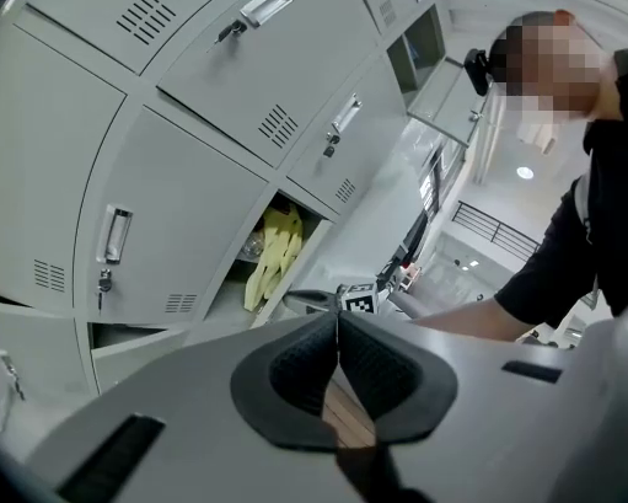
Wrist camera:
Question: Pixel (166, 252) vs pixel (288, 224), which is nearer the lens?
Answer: Pixel (166, 252) is closer to the camera.

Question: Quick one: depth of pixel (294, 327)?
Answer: Its depth is about 9.3 centimetres.

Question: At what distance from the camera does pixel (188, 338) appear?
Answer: 48.6 centimetres.

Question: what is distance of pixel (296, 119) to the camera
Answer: 32.0 centimetres from the camera.

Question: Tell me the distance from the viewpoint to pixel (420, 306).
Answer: Around 121.9 centimetres.

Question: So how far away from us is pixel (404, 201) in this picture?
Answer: Approximately 72.2 centimetres.

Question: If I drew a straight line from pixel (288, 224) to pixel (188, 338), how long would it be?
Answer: Estimated: 47.2 centimetres.

